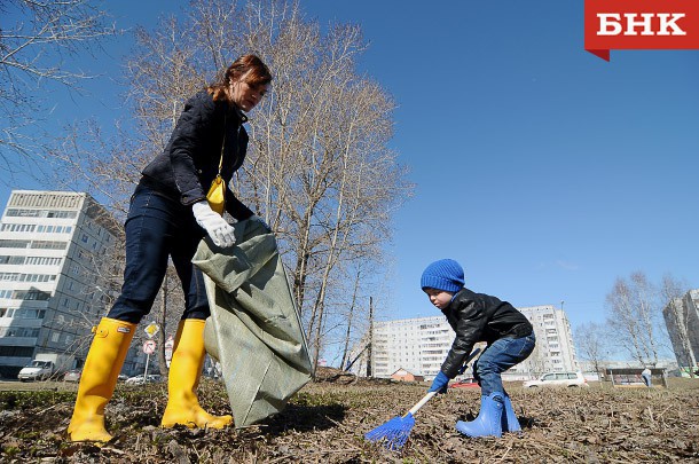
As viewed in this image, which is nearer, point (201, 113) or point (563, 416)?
point (201, 113)

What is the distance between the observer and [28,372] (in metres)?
35.3

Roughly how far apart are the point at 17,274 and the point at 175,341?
7478cm

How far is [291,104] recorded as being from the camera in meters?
13.1

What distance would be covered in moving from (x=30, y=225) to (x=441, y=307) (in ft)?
254

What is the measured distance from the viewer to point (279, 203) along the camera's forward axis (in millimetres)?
12750

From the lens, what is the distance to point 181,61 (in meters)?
11.0

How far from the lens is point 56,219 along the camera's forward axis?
201 ft

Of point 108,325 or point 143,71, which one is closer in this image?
point 108,325

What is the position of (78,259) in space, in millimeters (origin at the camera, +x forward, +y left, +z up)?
(62000, 43429, -4407)

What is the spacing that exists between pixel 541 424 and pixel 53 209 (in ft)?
251

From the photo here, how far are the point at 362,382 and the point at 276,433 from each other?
12821 mm

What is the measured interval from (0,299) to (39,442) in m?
75.7

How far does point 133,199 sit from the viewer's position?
7.30 ft

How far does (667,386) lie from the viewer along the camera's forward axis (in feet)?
37.2

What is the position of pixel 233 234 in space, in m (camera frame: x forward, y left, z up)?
(2.01, 0.60, -0.01)

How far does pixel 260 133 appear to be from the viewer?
491 inches

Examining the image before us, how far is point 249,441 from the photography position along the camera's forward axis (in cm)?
180

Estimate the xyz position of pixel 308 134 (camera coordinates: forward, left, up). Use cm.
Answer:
(1377, 145, 347)

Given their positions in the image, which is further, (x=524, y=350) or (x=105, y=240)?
(x=105, y=240)

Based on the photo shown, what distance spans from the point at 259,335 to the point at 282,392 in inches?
12.4

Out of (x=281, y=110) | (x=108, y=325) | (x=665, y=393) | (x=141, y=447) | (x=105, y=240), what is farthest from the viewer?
(x=105, y=240)

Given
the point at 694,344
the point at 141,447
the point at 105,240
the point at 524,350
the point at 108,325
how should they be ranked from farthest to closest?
the point at 105,240 > the point at 694,344 > the point at 524,350 > the point at 108,325 > the point at 141,447
